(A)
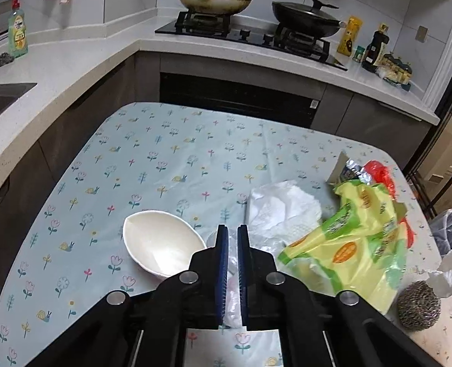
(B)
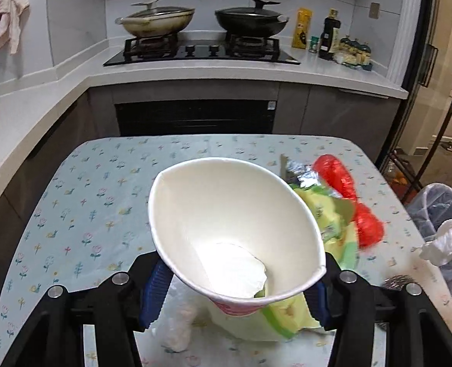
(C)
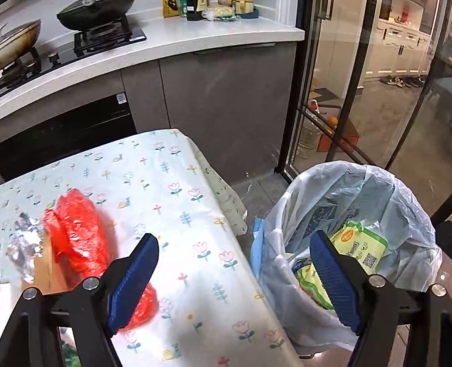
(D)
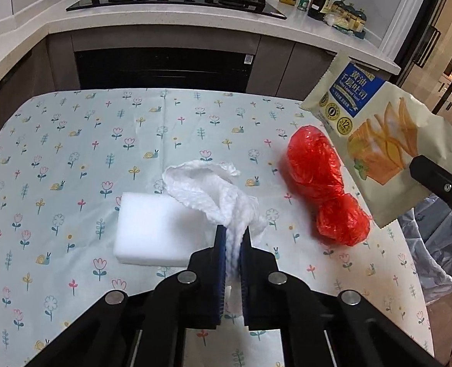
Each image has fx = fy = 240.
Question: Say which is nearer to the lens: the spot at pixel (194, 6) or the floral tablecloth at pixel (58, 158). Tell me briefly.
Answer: The floral tablecloth at pixel (58, 158) sits closer.

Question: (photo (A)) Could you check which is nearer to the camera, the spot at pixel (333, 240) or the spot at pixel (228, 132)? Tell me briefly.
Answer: The nearer one is the spot at pixel (333, 240).

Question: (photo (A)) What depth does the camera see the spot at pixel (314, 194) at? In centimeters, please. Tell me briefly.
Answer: Estimated at 36.6 cm.

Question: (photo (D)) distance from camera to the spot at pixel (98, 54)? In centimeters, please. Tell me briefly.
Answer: The camera is 57.6 cm from the spot at pixel (98, 54).

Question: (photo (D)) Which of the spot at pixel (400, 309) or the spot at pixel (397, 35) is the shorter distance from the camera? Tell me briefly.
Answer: The spot at pixel (400, 309) is the nearer one.

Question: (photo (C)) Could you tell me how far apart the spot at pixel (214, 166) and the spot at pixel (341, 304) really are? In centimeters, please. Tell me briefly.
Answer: I'd say 98.6 cm.

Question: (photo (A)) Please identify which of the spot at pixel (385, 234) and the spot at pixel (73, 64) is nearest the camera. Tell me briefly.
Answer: The spot at pixel (385, 234) is closer to the camera.

